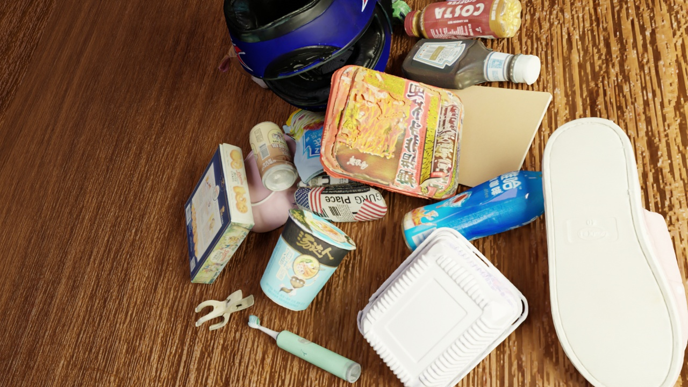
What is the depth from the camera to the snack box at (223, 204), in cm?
87.8
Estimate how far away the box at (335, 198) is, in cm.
74.3
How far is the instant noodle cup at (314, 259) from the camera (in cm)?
71.1
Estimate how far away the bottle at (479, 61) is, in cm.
70.0
